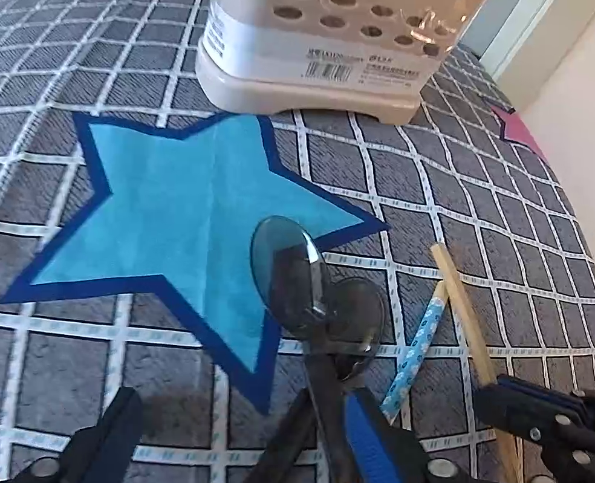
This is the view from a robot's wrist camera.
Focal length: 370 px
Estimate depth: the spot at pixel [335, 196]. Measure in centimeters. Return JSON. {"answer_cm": 19.5}
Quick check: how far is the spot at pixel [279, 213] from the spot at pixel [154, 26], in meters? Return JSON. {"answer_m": 0.203}
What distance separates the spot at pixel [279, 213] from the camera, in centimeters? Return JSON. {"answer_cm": 17.5}
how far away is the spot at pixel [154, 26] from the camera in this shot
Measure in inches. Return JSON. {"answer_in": 9.8}
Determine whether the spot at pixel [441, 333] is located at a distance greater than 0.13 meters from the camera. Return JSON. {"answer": true}
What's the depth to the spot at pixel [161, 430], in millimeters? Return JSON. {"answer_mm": 109}
